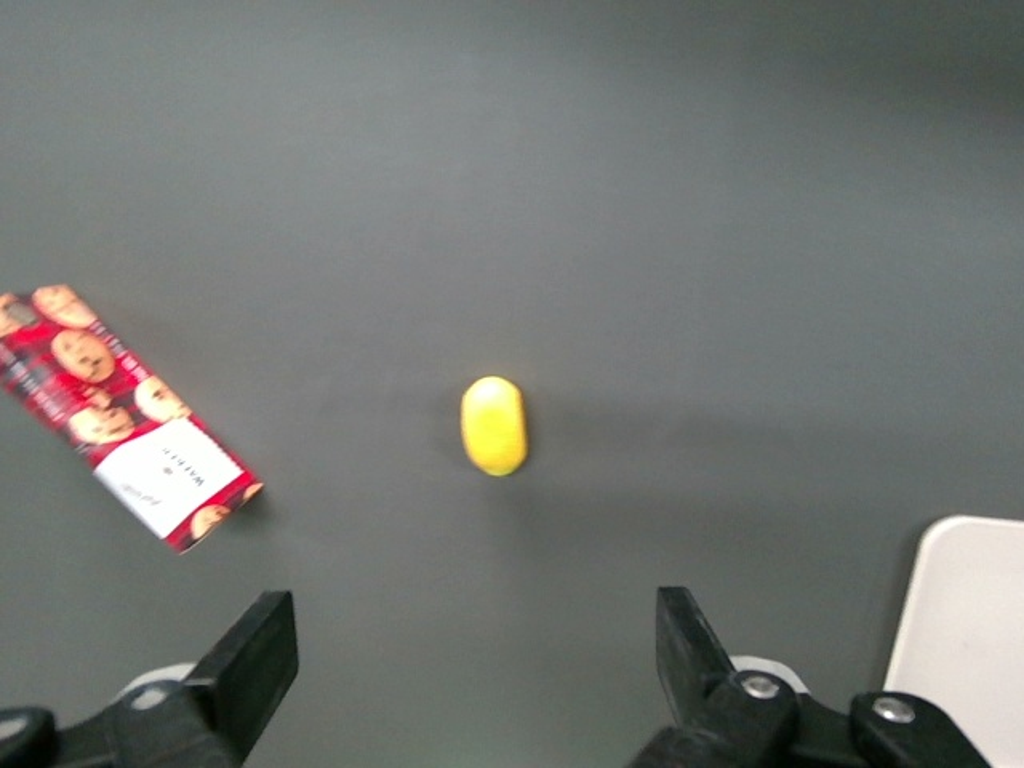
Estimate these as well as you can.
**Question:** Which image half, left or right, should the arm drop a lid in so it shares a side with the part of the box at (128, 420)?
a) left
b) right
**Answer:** a

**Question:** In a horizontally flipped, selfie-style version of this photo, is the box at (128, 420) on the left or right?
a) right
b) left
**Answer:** a

